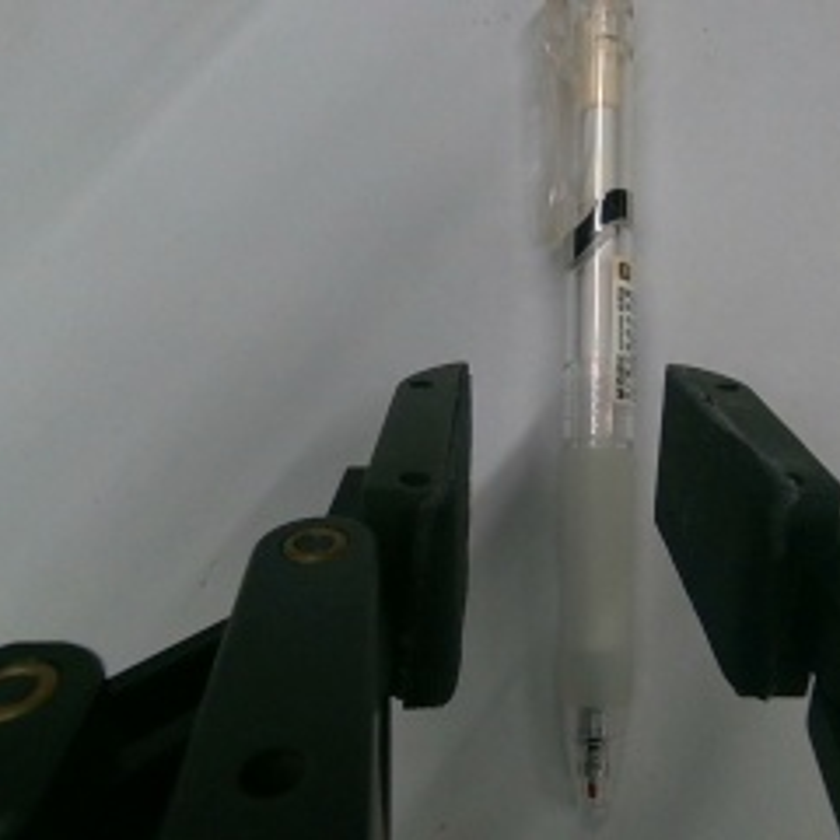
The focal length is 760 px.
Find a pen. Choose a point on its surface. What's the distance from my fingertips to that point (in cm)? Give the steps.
Where the fingertips would meet: pixel (582, 433), depth ~ 11.2 cm
Pen: pixel (603, 684), depth ~ 11.7 cm
Forward = object depth - fingertip depth = 11.7 - 11.2 = 0.5 cm
Right of the fingertips ~ 0.4 cm
Down from the fingertips ~ 3.9 cm
Distance = sqrt(forward**2 + right**2 + down**2) = sqrt(0.5**2 + 0.4**2 + 3.9**2) = 4.0 cm
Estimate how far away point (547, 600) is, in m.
0.12
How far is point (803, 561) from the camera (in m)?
0.08
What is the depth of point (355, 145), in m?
0.14
